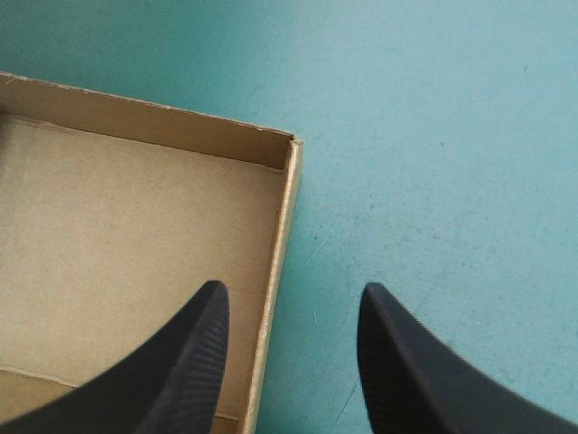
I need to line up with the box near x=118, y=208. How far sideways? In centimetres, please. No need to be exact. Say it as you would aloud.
left thirteen centimetres
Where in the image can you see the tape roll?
no tape roll in this image
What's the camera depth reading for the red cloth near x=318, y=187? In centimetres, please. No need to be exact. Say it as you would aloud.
red cloth not visible
